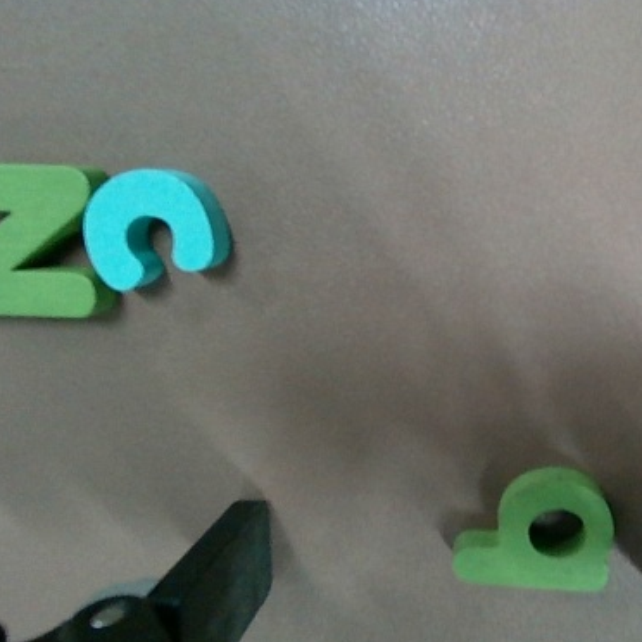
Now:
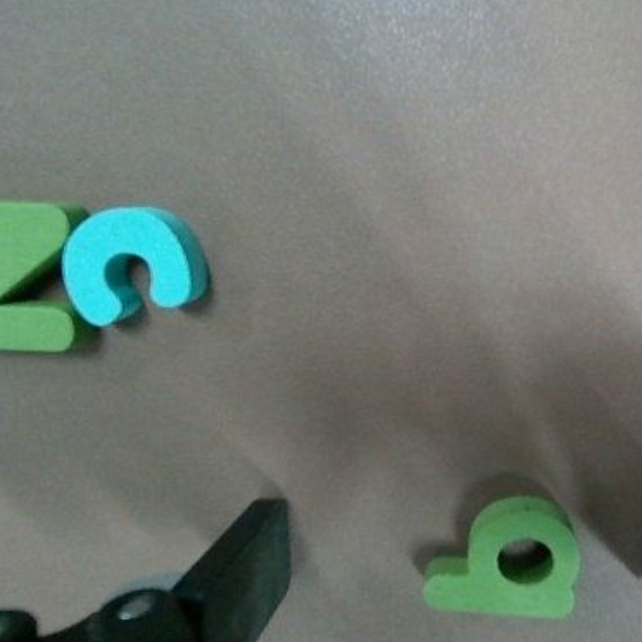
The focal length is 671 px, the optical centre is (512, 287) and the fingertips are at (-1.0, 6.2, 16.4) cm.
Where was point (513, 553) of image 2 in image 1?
[544, 525]
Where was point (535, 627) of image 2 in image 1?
[568, 601]
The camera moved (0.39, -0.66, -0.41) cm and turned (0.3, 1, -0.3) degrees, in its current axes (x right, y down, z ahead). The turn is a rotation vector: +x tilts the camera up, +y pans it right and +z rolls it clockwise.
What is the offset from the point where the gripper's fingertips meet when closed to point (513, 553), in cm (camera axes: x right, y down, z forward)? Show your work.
Same point in image 1: (544, 525)
Lens distortion: small
Without the rotation = (544, 525) rotated by (-0.3, -1, 0.3) degrees = (531, 529)
Disparity in y = 529 − 553 = -24 px
Pixels from centre = 529 − 287 = 242 px
Depth = (focal length × move down − pixels from centre × move ahead) / disparity = (671 × (-0.66) − 242 × (-0.41)) / (-24) = (-442.86 − (-99.22)) / (-24) = -343.64 / (-24) = 14.3 cm
Right of the camera = (x − centre x) × depth / focal length = (513 − 512) × 14.3 / 671 = 0.0 cm
Down from the camera = (y − centre y) × depth / focal length = (553 − 287) × 14.3 / 671 = 5.7 cm
Offset = (right, down, depth) − fingertips = (0.0, 5.7, 14.3) − (-1.0, 6.2, 16.4) = (1.0, -0.5, -2.1) cm
Would closing now pinch that exact spot? yes
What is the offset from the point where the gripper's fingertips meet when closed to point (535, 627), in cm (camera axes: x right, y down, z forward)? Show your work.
Same point in image 1: (568, 601)
Lens distortion: small
Without the rotation = (568, 601) rotated by (-0.3, -1, 0.3) degrees = (555, 605)
Disparity in y = 605 − 627 = -22 px
Pixels from centre = 605 − 287 = 318 px
Depth = (focal length × move down − pixels from centre × move ahead) / disparity = (671 × (-0.66) − 318 × (-0.41)) / (-22) = (-442.86 − (-130.38)) / (-22) = -312.48 / (-22) = 14.2 cm
Right of the camera = (x − centre x) × depth / focal length = (535 − 512) × 14.2 / 671 = 0.5 cm
Down from the camera = (y − centre y) × depth / focal length = (627 − 287) × 14.2 / 671 = 7.2 cm
Offset = (right, down, depth) − fingertips = (0.5, 7.2, 14.2) − (-1.0, 6.2, 16.4) = (1.5, 1.0, -2.2) cm
Would closing now pinch that exact spot? yes
